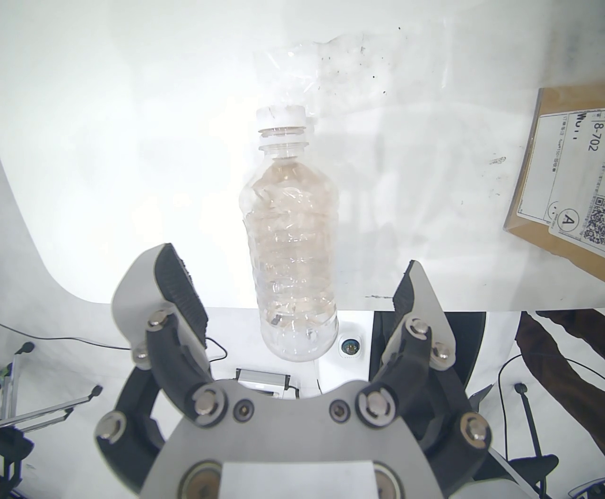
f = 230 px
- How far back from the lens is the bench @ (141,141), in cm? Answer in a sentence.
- The camera is 17.3 centimeters from the bench @ (141,141).
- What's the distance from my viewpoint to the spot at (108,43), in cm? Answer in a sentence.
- It's 14.4 centimeters away.
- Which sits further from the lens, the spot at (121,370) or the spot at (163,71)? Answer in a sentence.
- The spot at (121,370) sits farther back.
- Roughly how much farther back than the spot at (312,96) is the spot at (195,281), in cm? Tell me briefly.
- Looks like 7.4 centimeters.
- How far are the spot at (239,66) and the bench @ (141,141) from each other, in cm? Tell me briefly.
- Roughly 9.6 centimeters in a straight line.
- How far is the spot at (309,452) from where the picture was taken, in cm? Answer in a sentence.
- Its depth is about 5.1 centimeters.
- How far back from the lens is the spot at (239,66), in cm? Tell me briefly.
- About 15.0 centimeters.
